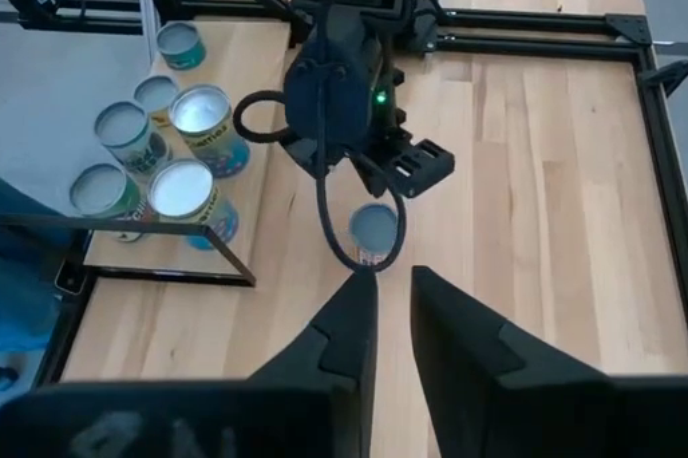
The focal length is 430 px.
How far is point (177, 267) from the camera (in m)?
0.509
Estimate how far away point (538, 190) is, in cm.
57.6
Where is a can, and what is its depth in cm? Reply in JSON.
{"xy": [198, 110], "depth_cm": 48.5}
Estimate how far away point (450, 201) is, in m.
0.576
